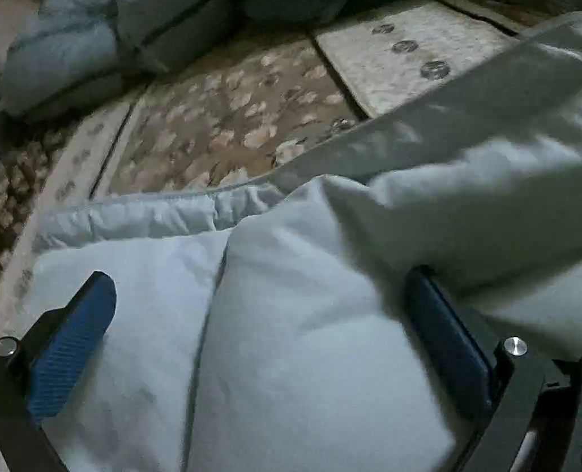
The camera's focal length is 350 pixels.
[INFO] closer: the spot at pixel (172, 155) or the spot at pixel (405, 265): The spot at pixel (405, 265).
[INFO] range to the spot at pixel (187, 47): 27.5 inches.
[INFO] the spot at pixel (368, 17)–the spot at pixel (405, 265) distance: 25.7 inches.
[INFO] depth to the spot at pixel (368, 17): 23.1 inches.
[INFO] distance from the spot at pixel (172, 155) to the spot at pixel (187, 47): 16.4 inches.
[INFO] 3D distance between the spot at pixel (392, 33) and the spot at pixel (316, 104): 9.5 inches.
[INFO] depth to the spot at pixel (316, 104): 16.5 inches.
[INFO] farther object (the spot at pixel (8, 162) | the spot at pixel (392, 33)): The spot at pixel (8, 162).
